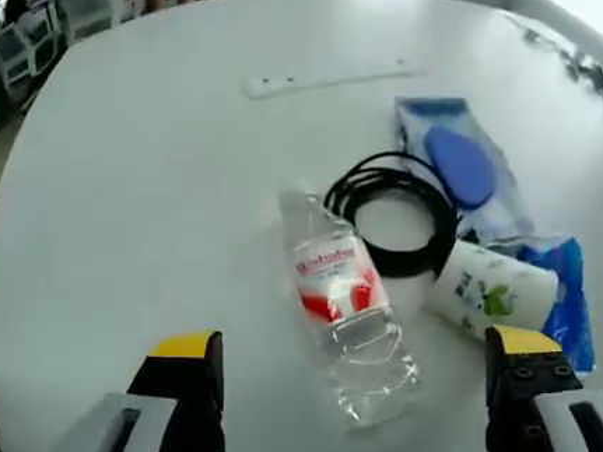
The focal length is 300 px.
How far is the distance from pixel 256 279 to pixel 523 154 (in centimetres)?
36.8

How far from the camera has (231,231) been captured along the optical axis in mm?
246

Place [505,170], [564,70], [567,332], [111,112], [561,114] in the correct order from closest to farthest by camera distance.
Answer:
[567,332] → [505,170] → [111,112] → [561,114] → [564,70]

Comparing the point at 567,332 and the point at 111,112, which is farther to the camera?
the point at 111,112

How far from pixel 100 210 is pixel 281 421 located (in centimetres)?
25.5

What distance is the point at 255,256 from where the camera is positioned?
0.235 m

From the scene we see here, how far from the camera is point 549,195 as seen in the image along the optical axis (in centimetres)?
27.2

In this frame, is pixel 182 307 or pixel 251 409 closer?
pixel 251 409

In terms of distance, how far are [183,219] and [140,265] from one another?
0.189 ft

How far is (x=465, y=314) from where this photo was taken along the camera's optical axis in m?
0.172

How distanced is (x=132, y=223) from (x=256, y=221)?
4.86 inches

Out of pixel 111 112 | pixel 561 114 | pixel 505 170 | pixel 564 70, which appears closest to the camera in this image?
pixel 505 170

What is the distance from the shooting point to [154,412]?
0.062 metres

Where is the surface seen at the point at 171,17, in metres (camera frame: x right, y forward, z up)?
(-0.355, 0.563, 0.509)

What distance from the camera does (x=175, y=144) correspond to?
0.992 feet

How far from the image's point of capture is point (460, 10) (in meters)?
0.714

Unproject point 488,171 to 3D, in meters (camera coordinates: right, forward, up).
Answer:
(0.201, 0.271, 0.058)

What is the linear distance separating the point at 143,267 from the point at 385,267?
0.200 meters

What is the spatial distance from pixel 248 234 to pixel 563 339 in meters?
0.286

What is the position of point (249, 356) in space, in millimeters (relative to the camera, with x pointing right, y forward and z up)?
(-39, 193, -91)

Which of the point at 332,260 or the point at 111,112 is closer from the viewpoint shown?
the point at 332,260

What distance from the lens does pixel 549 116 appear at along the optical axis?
0.374 metres

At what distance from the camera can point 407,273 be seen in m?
0.226
